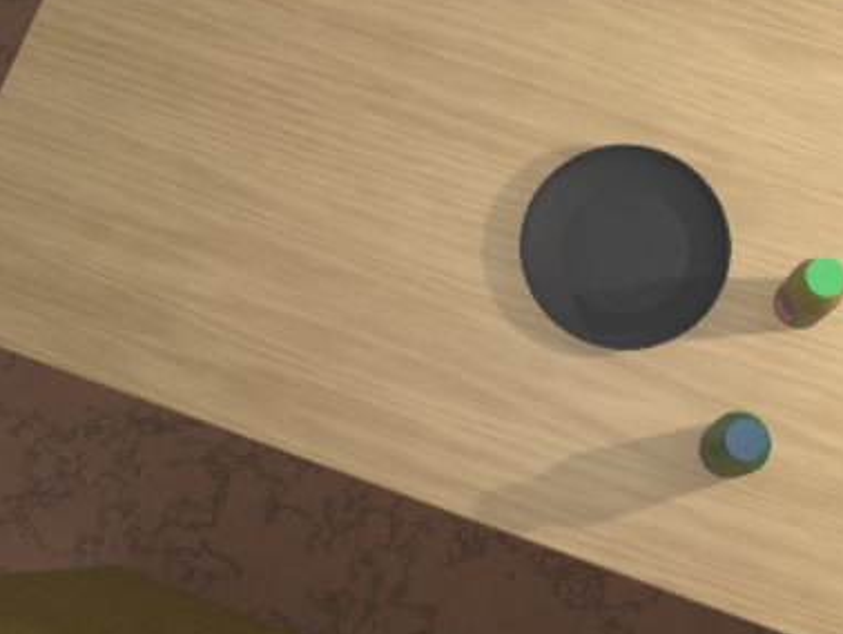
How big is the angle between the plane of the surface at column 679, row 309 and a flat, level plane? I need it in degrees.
24
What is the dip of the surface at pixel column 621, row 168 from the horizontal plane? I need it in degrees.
24
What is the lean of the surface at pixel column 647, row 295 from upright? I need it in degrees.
89
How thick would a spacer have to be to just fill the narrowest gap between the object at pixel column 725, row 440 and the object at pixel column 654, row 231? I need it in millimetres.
74
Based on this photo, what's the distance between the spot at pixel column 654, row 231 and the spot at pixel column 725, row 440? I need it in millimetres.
219
